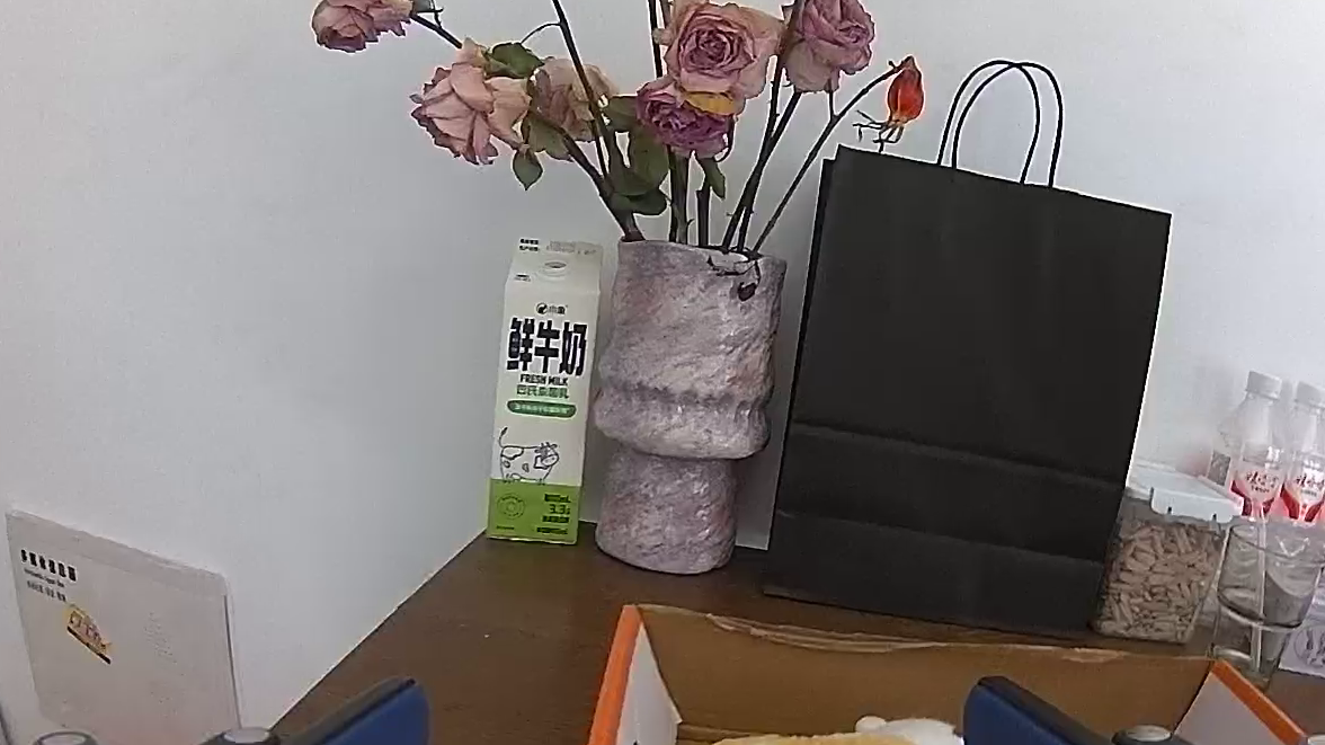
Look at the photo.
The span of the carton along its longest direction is 23 cm.
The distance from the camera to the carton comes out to 62 cm.
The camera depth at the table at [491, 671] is 45 cm.
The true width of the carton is 7 cm.
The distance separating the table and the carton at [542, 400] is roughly 24 cm.
